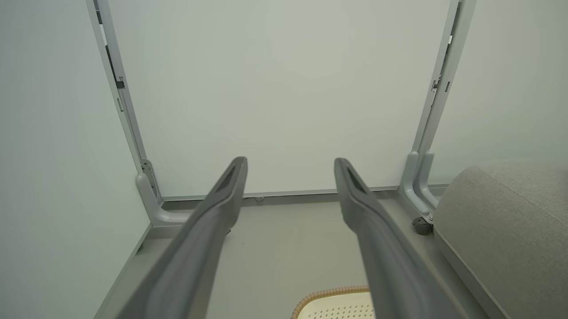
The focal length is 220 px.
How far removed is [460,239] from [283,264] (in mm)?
481

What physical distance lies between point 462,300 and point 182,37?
40.42 inches

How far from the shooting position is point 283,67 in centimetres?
64.3

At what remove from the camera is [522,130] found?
82.5cm

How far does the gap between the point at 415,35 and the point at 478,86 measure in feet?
1.035

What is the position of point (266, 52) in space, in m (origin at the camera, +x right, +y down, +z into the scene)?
(-0.051, -0.288, 0.619)

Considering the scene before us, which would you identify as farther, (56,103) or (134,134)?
(134,134)

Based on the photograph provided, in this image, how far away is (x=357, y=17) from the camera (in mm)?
605

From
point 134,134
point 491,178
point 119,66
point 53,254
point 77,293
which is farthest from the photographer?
point 134,134

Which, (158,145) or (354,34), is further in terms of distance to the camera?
(158,145)

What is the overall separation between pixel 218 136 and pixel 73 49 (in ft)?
1.309

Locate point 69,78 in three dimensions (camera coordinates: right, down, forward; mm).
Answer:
(-401, -140, 385)

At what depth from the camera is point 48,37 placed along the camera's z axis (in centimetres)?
33.9

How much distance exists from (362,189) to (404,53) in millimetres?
743

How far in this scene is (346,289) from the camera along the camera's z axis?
1.415 ft

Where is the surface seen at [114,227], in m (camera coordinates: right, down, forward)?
(-0.407, 0.179, 0.508)

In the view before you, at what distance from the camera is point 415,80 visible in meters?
0.702

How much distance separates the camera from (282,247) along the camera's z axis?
0.704 meters

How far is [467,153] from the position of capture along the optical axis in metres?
0.847

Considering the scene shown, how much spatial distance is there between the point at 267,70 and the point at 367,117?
0.368 meters

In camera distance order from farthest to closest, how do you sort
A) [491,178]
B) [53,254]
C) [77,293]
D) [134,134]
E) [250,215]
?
[250,215] → [134,134] → [491,178] → [77,293] → [53,254]

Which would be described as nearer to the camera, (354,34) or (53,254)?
(53,254)

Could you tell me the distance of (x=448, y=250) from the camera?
580 mm
